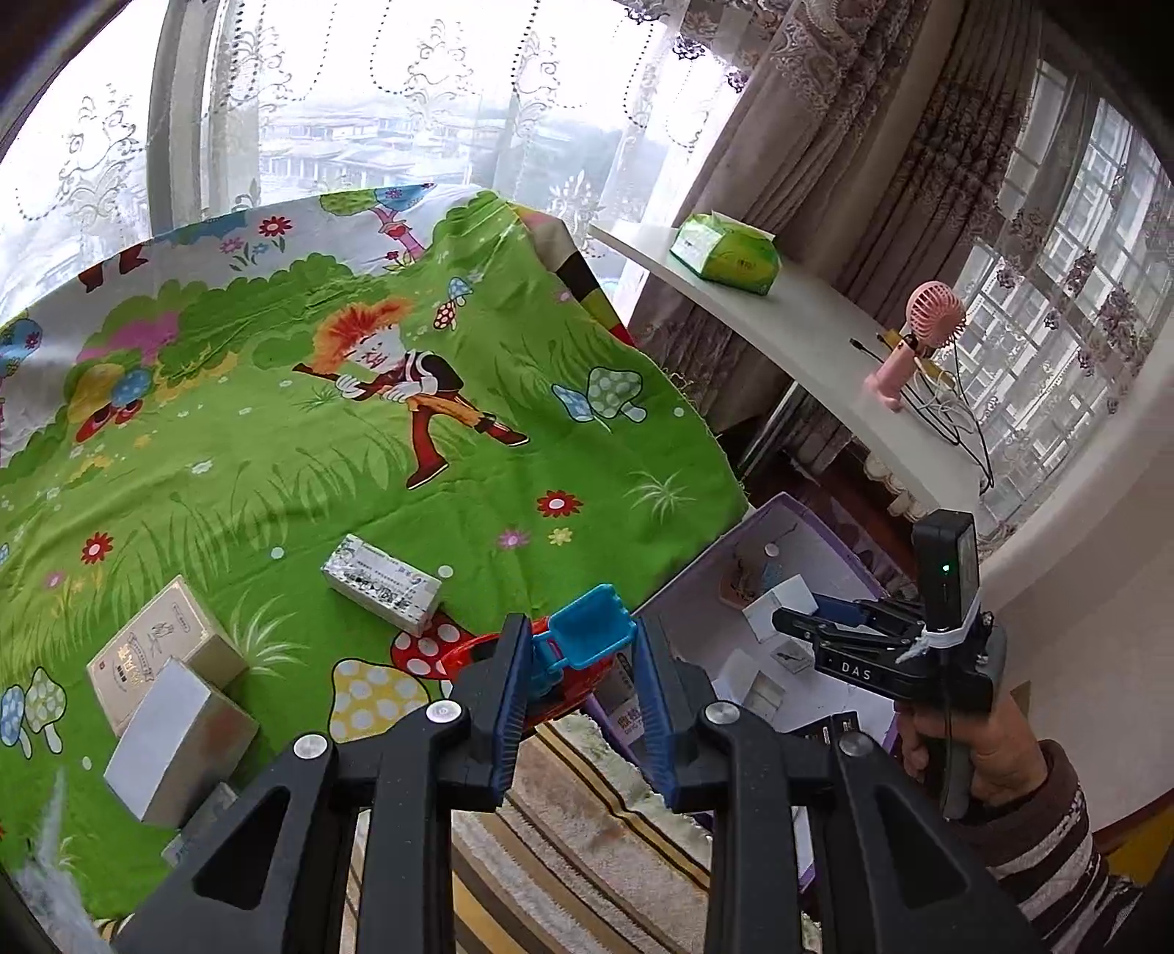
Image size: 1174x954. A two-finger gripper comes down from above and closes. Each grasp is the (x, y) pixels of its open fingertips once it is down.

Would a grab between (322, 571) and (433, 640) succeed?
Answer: Yes

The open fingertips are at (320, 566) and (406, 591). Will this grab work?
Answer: No

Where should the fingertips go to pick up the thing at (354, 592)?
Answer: [[365, 638], [404, 550]]

